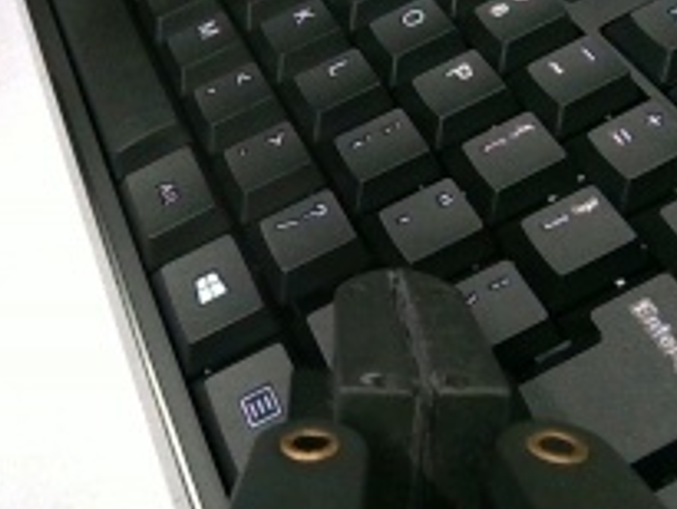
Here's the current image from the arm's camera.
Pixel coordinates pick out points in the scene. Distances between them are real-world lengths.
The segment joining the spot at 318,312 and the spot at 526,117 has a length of 5 cm.
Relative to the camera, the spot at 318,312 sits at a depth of 12 cm.
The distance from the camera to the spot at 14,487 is 13 cm.
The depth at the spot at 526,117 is 13 cm.
